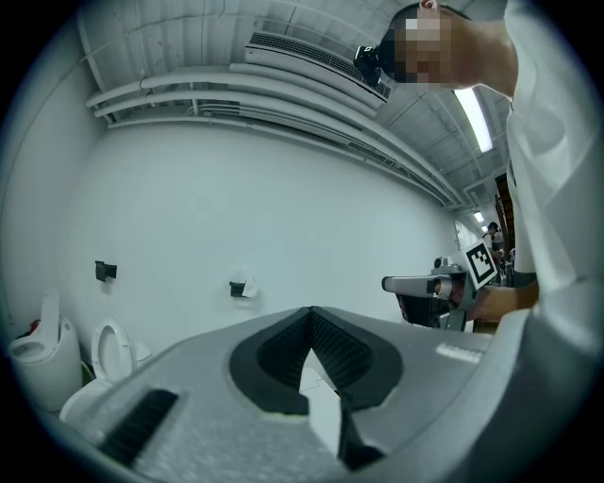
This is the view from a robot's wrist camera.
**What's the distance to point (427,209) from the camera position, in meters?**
2.125

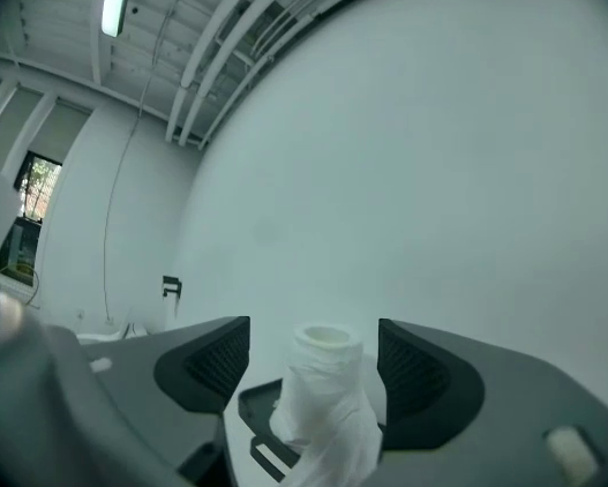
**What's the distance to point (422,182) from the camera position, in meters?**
0.148

